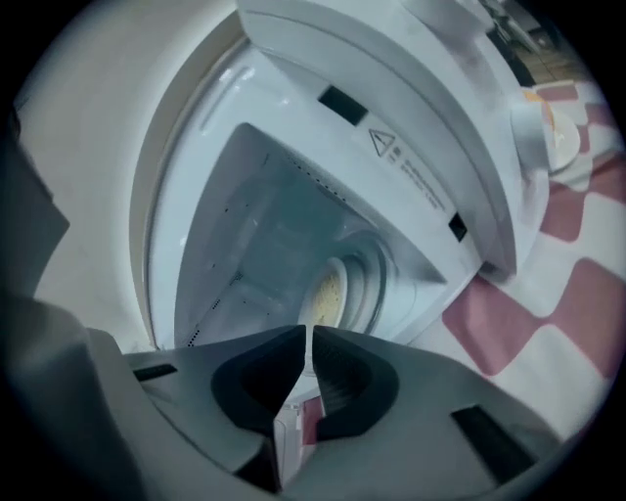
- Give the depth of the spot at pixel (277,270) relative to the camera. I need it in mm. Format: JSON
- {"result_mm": 363}
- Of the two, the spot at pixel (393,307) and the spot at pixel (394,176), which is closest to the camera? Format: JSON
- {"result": "spot at pixel (394,176)"}
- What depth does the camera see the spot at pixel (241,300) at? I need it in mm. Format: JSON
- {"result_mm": 315}
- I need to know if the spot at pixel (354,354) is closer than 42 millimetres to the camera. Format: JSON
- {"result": false}
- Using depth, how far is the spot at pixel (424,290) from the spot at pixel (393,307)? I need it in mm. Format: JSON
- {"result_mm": 34}
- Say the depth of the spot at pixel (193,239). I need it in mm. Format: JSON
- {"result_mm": 78}
